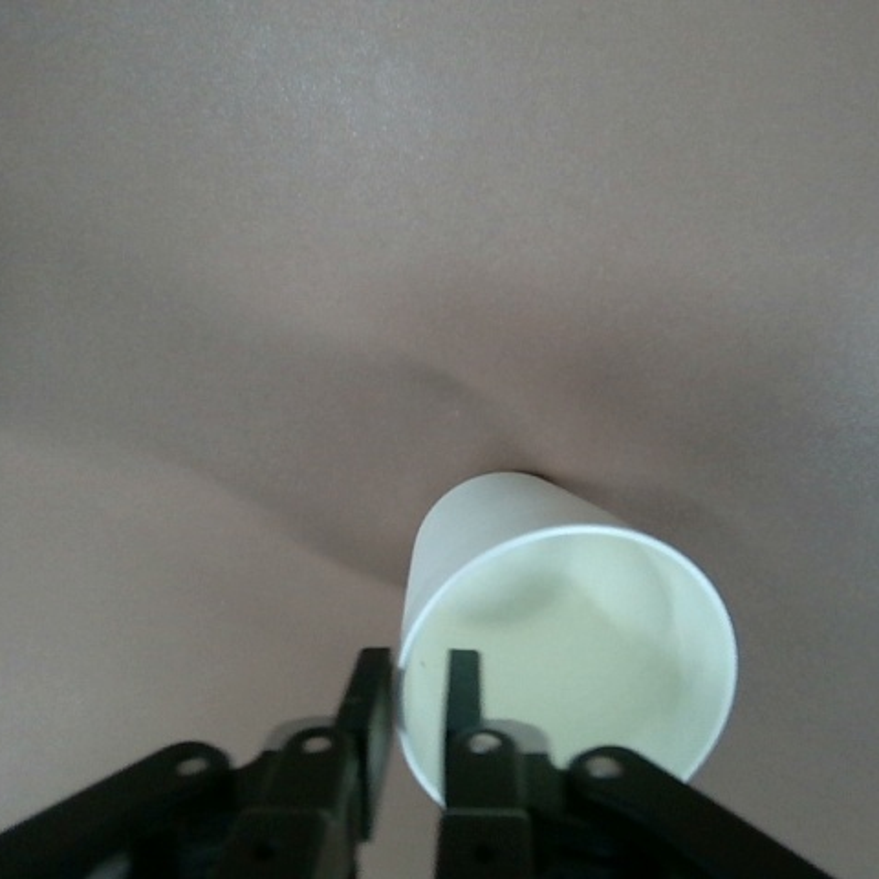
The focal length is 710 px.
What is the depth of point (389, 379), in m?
0.227
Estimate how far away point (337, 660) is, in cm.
25.9
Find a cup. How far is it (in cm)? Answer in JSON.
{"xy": [599, 632], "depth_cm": 20.5}
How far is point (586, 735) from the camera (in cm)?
17.6
